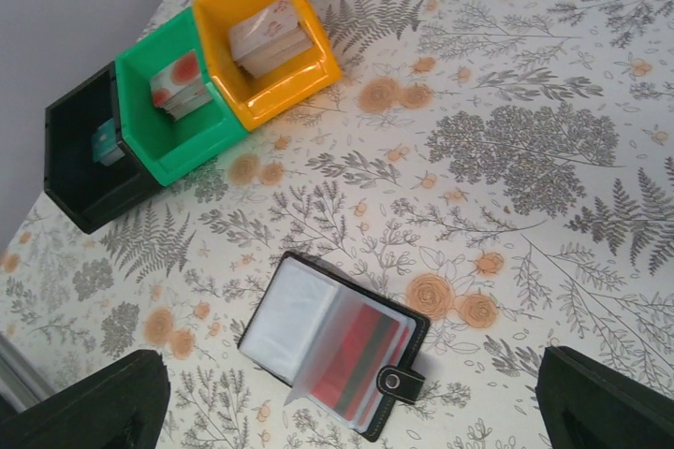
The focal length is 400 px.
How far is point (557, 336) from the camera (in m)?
0.29
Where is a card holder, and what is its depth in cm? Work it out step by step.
Pixel: (330, 337)
Opposite edges: (311, 400), (368, 290)
Span in pixels = sqrt((368 - 311)^2 + (400 - 290)^2) = 124 px
True span ≈ 10.1 cm
Depth = focal length * true span / span in pixels = 400 * 10.1 / 124 = 32.6 cm
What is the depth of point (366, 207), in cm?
38.4
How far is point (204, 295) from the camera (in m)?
0.42
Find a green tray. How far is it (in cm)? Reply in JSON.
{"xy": [166, 153], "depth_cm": 47.9}
